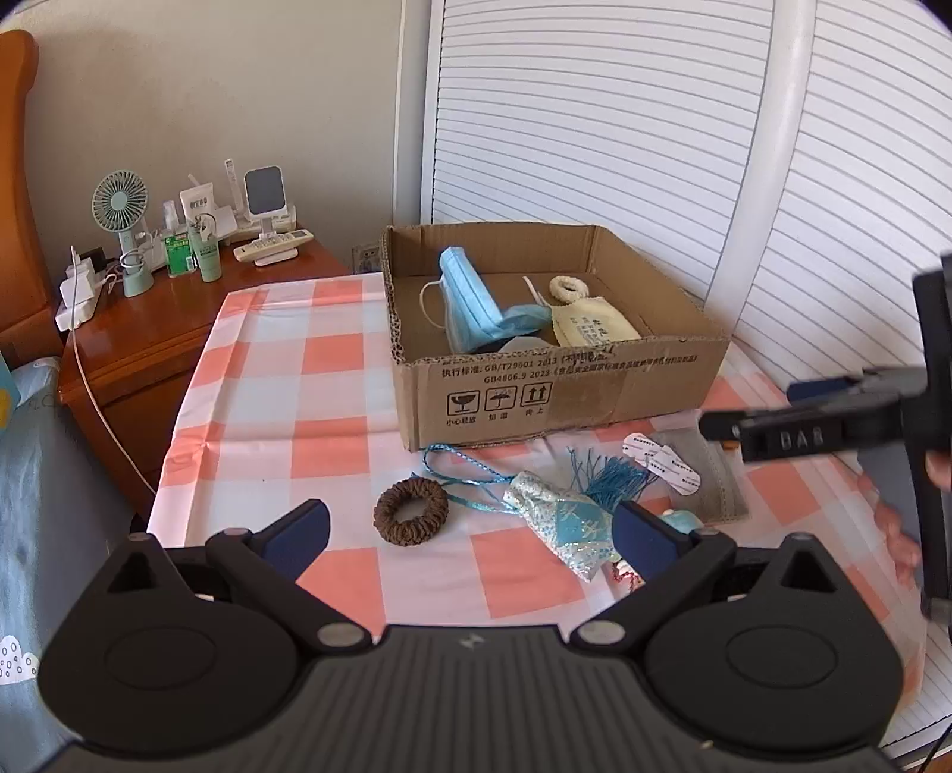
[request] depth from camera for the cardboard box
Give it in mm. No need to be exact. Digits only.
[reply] 274
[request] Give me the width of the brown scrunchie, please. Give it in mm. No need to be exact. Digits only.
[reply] 47
